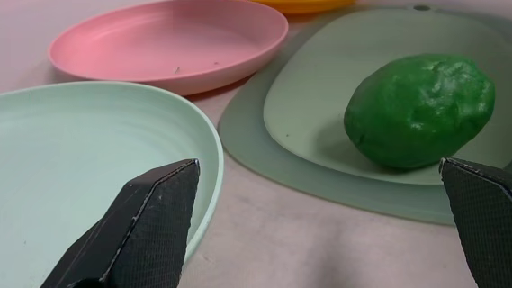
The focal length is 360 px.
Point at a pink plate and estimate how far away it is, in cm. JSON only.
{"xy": [181, 46], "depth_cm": 32.4}
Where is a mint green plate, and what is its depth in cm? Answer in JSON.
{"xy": [76, 140], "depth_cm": 20.8}
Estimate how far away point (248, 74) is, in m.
0.268
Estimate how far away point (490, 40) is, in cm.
31.6
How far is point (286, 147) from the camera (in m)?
0.197
